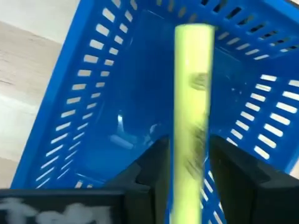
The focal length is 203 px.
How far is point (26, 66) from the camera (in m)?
0.137
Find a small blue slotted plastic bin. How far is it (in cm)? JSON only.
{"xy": [107, 112], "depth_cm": 14.3}
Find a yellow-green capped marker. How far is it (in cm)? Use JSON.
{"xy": [190, 93], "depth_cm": 9.5}
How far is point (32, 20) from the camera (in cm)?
13.2
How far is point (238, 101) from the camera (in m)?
0.149
